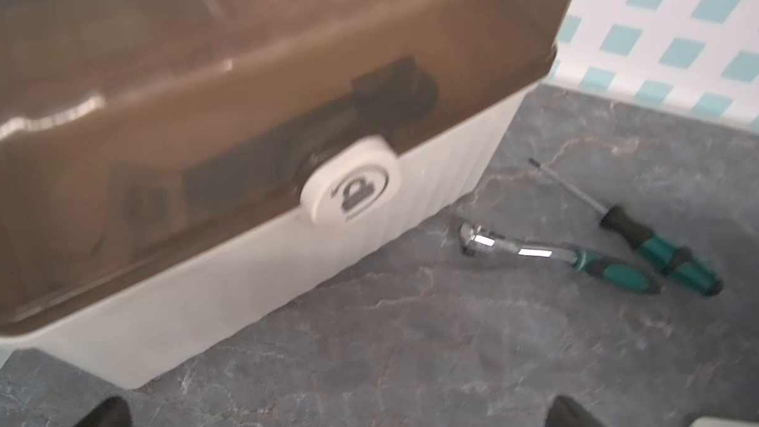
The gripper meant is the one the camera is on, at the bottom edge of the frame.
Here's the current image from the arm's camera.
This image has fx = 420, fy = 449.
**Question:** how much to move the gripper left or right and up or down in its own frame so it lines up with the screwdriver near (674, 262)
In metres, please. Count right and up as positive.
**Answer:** 0.257, -0.105

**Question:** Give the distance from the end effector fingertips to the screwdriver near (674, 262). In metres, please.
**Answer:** 0.341

